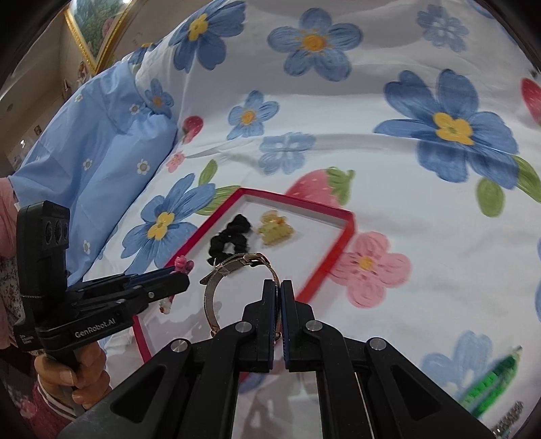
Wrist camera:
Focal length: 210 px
How much depth separates point (x=333, y=131) from point (x=219, y=175)? Say it as you would aloud.

Eleven centimetres

What distance separates point (x=396, y=313) from point (x=287, y=404)? Say it as you would aloud.

Twelve centimetres

Where along the depth axis is point (x=193, y=319), counting from the camera? Say it as you would aloud.

Twenty-three centimetres

Who's closer to the camera, point (x=97, y=242) or point (x=287, y=404)?

Point (x=287, y=404)

